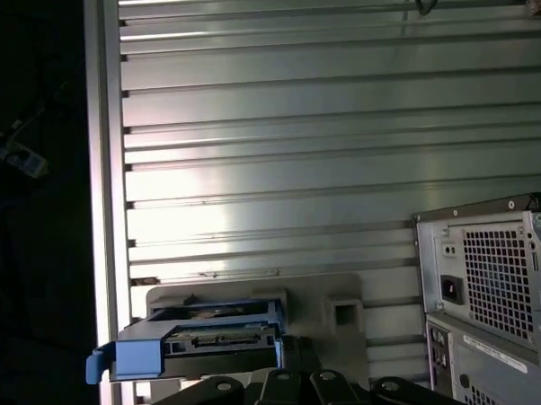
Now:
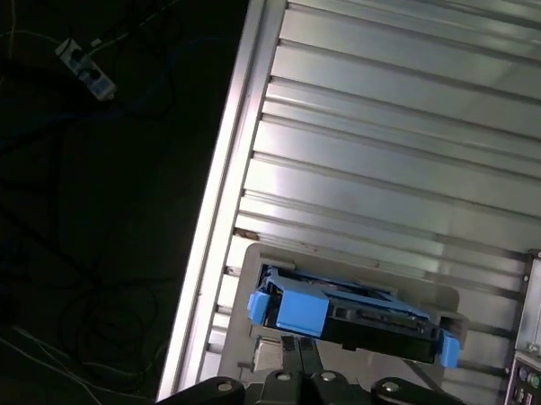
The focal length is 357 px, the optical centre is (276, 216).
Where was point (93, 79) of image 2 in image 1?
[24, 160]
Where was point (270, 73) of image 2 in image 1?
[124, 125]
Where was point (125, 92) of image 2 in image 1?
[58, 162]
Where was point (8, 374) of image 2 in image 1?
out of view
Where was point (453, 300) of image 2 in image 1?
[355, 284]
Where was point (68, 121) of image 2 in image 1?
[11, 207]
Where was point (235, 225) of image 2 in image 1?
[130, 277]
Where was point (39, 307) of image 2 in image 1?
[33, 397]
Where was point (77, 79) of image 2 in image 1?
[7, 164]
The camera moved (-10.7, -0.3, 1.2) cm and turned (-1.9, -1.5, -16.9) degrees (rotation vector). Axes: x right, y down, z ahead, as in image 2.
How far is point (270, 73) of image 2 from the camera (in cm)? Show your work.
In image 1: (124, 125)
Lens distortion: small
Corrected for the turn = (124, 125) rotated by (1.9, 1.5, 16.9) degrees = (168, 74)
Parallax in x = 168 − 270 = -102 px
Pixels from centre = 168 − 276 = -108 px
Depth = (focal length × move right − pixels from centre × move ahead) ÷ parallax = (357 × (-10.7) − (-108) × 1.2) ÷ (-102) = (-3819.9 − (-129.6)) ÷ (-102) = -3690.3 ÷ (-102) = 36.2 cm
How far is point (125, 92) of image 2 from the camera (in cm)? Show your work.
In image 1: (58, 162)
Lens distortion: small
Corrected for the turn = (58, 162) rotated by (1.9, 1.5, 16.9) degrees = (95, 91)
Parallax in x = 95 − 125 = -30 px
Pixels from centre = 95 − 276 = -181 px
Depth = (focal length × move right − pixels from centre × move ahead) ÷ parallax = (357 × (-10.7) − (-181) × 1.2) ÷ (-30) = (-3819.9 − (-217.2)) ÷ (-30) = -3602.7 ÷ (-30) = 120.1 cm
